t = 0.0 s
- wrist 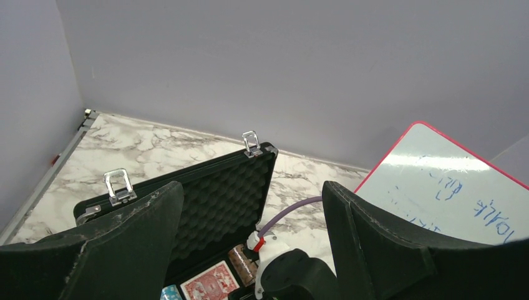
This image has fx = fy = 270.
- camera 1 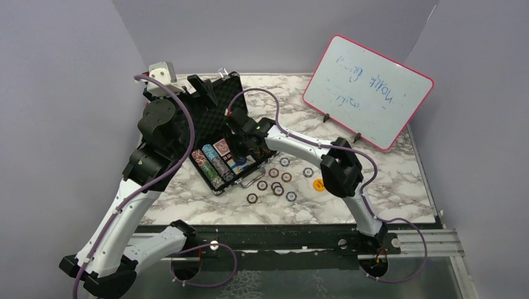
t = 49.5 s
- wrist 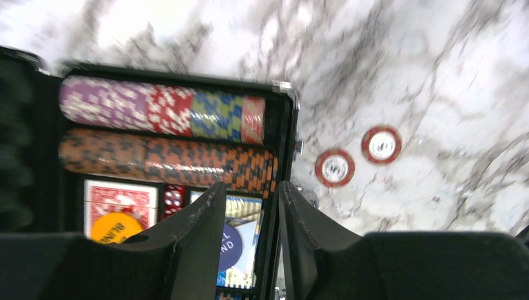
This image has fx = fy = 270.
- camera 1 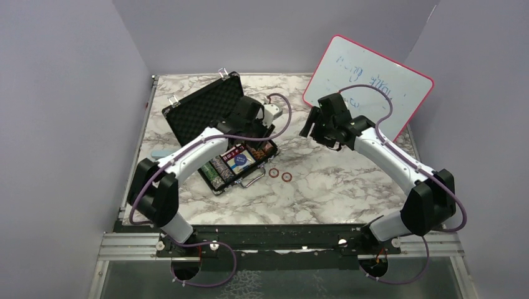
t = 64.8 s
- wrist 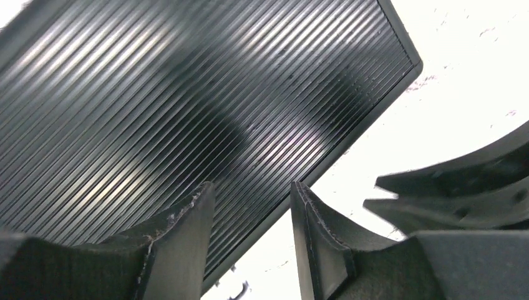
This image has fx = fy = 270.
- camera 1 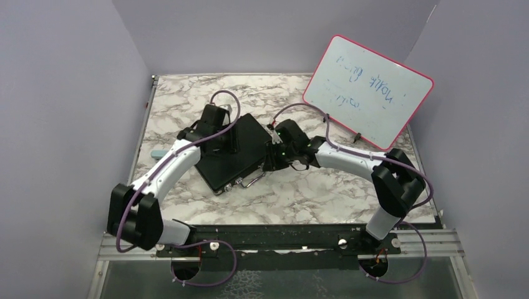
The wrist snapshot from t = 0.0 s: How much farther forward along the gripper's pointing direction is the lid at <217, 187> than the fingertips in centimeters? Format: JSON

{"result_cm": 15.8}

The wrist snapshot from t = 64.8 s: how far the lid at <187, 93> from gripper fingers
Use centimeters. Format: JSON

{"result_cm": 7.5}

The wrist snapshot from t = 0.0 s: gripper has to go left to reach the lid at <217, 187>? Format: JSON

{"result": true}

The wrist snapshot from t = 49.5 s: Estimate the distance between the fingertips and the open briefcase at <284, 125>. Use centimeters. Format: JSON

{"result_cm": 9.4}

